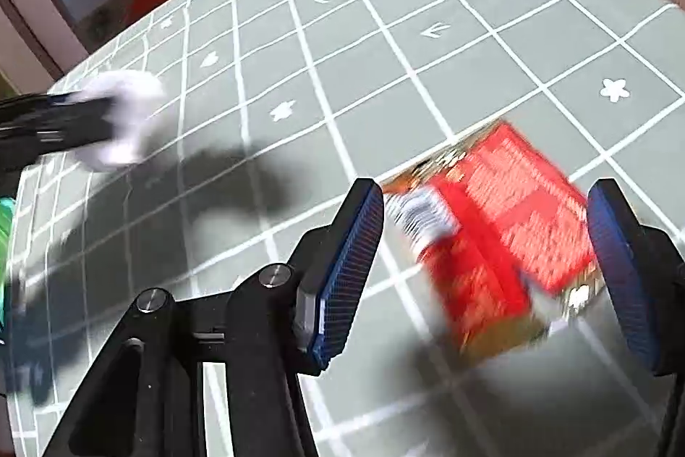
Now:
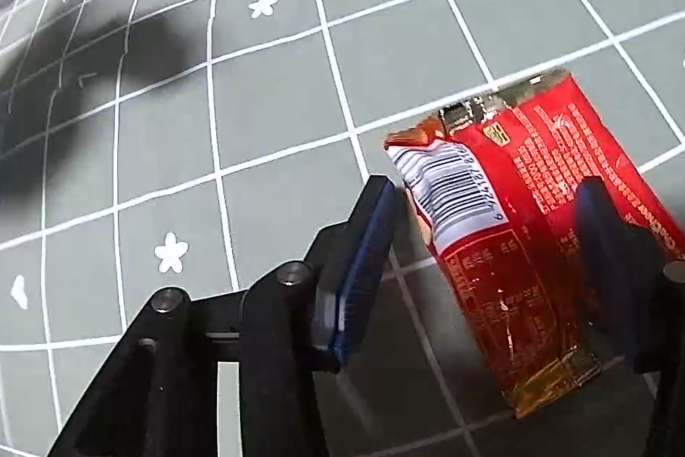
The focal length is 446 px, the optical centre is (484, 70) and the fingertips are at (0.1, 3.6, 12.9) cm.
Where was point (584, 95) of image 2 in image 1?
[519, 133]
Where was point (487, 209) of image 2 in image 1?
[448, 225]
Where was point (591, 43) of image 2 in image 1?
[525, 93]
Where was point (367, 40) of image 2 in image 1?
[361, 123]
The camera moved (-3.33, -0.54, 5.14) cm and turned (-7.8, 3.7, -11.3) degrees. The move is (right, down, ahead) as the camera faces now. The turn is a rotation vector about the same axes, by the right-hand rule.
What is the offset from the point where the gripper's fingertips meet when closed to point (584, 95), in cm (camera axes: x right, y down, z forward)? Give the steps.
Match in image 1: (519, 133)
Lens distortion: small
Without the rotation = (519, 133) rotated by (7.8, -3.7, 11.3) degrees = (483, 75)
Parallax in x = 483 - 584 = -101 px
Pixels from centre = 483 - 484 = -1 px
Depth = (focal length * move right - pixels from centre * move ahead) / parallax = (446 * (-3.33) - (-1) * 5.14) / (-101) = (-1485.18 - (-5.14)) / (-101) = -1480.04 / (-101) = 14.7 cm
Right of the camera = (x - centre x) * depth / focal length = (584 - 484) * 14.7 / 446 = 3.3 cm
Down from the camera = (y - centre y) * depth / focal length = (95 - 70) * 14.7 / 446 = 0.8 cm
Offset = (right, down, depth) - fingertips = (3.3, 0.8, 14.7) - (0.1, 3.6, 12.9) = (3.2, -2.8, 1.8) cm
Between the fingers? no
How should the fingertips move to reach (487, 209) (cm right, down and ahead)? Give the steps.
Match in image 1: (448, 225)
Lens distortion: small
Without the rotation = (448, 225) rotated by (7.8, -3.7, 11.3) degrees = (398, 149)
Parallax in x = 398 - 487 = -89 px
Pixels from centre = 398 - 484 = -86 px
Depth = (focal length * move right - pixels from centre * move ahead) / parallax = (446 * (-3.33) - (-86) * 5.14) / (-89) = (-1485.18 - (-442.04)) / (-89) = -1043.14 / (-89) = 11.7 cm
Right of the camera = (x - centre x) * depth / focal length = (487 - 484) * 11.7 / 446 = 0.1 cm
Down from the camera = (y - centre y) * depth / focal length = (209 - 70) * 11.7 / 446 = 3.6 cm
Offset = (right, down, depth) - fingertips = (0.1, 3.6, 11.7) - (0.1, 3.6, 12.9) = (0.0, 0.0, -1.2) cm
Between the fingers? yes
